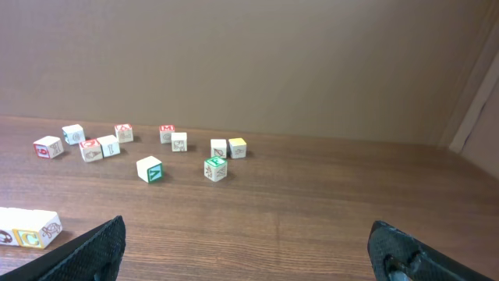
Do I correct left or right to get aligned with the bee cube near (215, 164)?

left

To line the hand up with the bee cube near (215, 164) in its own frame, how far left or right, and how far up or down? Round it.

left by 6 cm and down by 15 cm

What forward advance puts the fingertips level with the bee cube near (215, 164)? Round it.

30 cm

